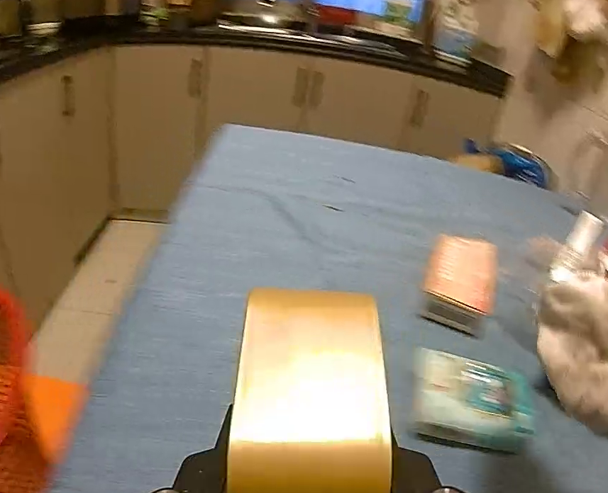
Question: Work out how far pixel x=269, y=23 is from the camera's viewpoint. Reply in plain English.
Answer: From where the picture was taken, pixel x=269, y=23 is about 183.8 cm away.

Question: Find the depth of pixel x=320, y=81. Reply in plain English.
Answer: The range from the camera to pixel x=320, y=81 is 145.7 cm.

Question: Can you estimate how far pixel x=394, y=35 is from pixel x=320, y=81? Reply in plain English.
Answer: Between pixel x=320, y=81 and pixel x=394, y=35, the distance is 67.5 cm.

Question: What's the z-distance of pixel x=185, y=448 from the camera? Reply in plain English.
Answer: In camera coordinates, pixel x=185, y=448 has a depth of 19.2 cm.

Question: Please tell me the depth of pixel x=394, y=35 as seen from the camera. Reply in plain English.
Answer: In camera coordinates, pixel x=394, y=35 has a depth of 185.1 cm.

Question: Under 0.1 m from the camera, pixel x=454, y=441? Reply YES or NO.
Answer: NO

